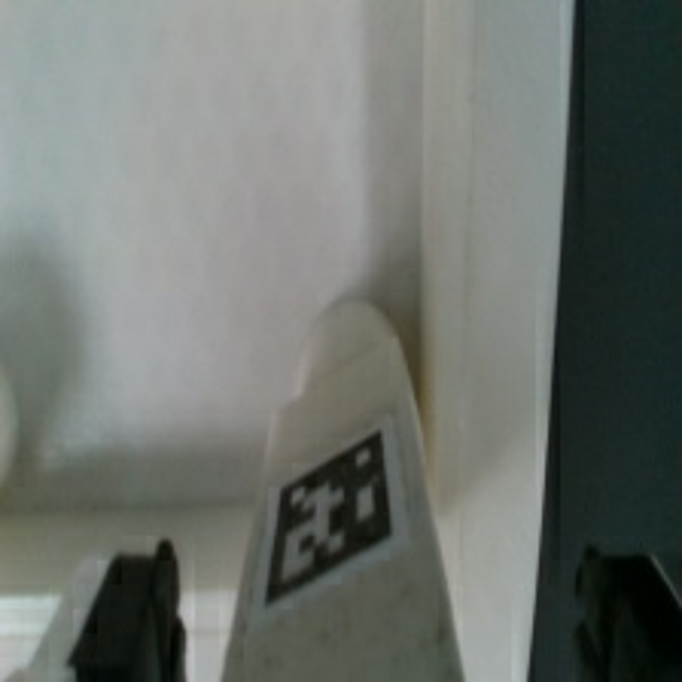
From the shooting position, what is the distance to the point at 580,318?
0.139m

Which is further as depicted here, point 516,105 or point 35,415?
point 35,415

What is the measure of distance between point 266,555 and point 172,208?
0.073 m

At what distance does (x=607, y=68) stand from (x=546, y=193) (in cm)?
4.1

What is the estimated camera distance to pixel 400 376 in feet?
0.346

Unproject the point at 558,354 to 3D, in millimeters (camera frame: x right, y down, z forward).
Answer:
(62, 3, 141)

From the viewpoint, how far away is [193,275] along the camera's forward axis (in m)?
0.133

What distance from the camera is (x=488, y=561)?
4.76 inches

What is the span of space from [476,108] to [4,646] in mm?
139

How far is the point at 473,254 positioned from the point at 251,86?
6.2 cm

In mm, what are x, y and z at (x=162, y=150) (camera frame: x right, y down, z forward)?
(-48, -27, 127)

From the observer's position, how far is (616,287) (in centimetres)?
13.8

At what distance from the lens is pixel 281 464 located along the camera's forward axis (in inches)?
3.78

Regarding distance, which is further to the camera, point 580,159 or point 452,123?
point 580,159

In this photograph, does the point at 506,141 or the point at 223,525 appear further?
the point at 223,525

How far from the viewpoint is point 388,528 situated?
0.072 m

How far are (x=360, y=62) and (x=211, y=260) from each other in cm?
5.0

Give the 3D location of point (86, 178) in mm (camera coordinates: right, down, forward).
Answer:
(-69, -24, 128)

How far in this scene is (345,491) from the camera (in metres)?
0.082

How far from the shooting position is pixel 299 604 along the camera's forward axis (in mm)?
69

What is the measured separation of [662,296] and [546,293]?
5.5 centimetres
